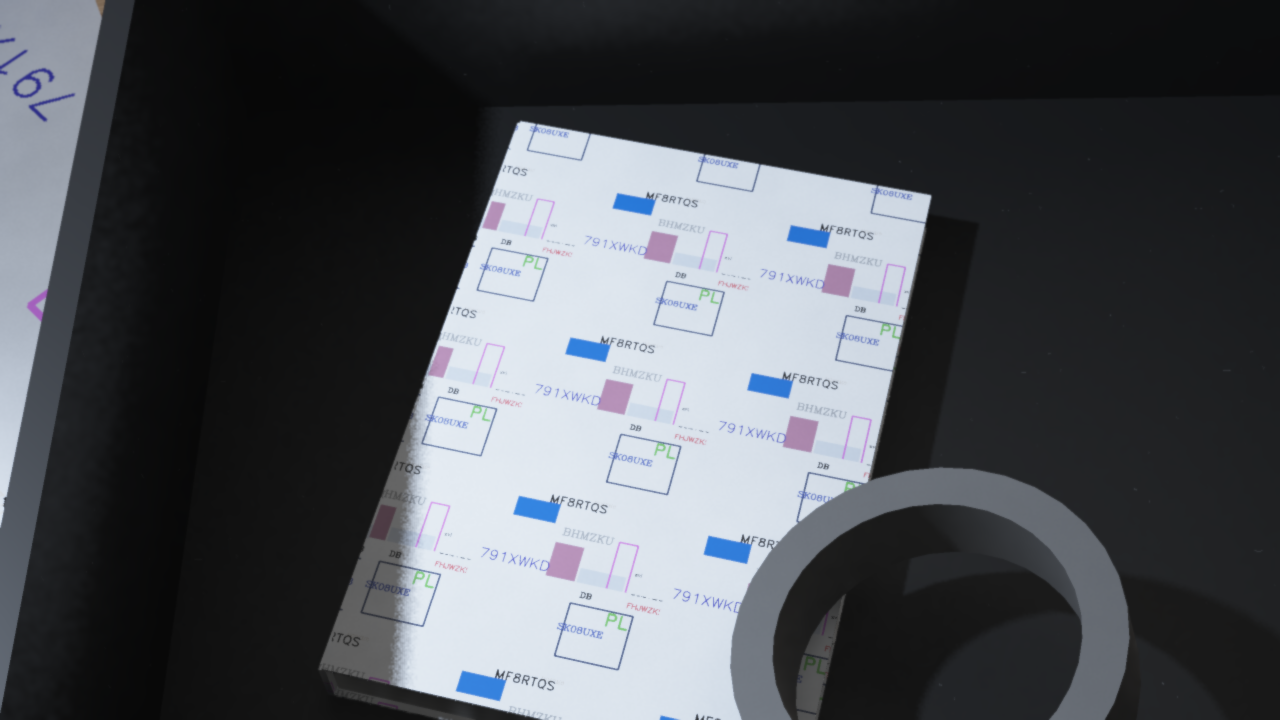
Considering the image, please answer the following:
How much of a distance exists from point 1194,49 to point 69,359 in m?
0.358

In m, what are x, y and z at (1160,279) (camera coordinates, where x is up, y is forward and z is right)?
(0.024, 0.615, 0.157)

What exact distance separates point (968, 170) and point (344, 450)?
0.213m

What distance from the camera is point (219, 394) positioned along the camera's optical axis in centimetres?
60.3

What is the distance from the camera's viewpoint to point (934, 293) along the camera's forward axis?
61.5cm

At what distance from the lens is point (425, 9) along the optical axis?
2.036 ft

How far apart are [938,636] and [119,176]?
24.8cm

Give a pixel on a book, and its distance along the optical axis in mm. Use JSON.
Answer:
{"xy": [626, 433], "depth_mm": 571}

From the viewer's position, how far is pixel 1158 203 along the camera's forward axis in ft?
2.068

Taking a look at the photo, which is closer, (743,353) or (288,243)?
(743,353)

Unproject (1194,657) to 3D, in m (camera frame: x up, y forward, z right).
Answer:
(-0.080, 0.548, 0.149)

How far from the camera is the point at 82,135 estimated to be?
507 millimetres

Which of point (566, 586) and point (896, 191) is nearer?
point (566, 586)

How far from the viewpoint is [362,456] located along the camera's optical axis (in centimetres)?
59.0

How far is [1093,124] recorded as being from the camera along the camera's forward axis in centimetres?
64.8

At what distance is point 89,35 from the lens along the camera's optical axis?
0.686 m

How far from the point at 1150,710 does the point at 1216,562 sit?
0.050 metres

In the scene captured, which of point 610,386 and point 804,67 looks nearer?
point 610,386
